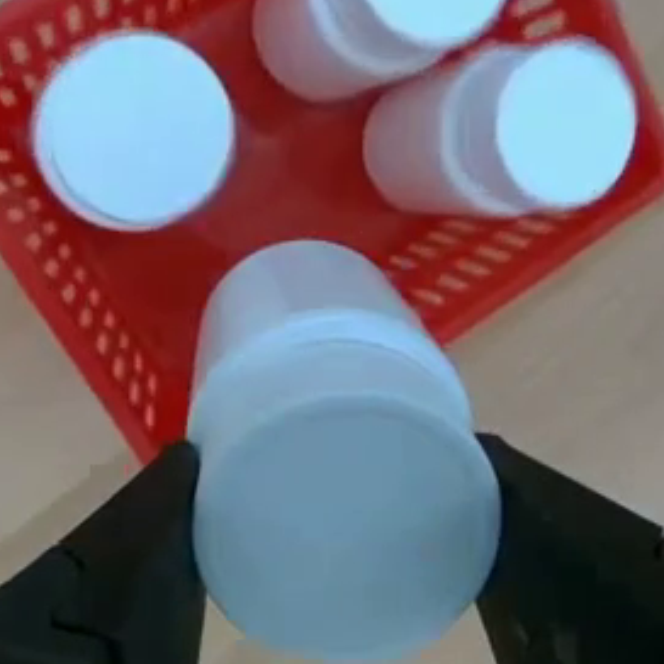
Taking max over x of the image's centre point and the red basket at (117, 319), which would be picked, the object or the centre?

The centre.

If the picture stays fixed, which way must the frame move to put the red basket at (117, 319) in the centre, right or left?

Left.

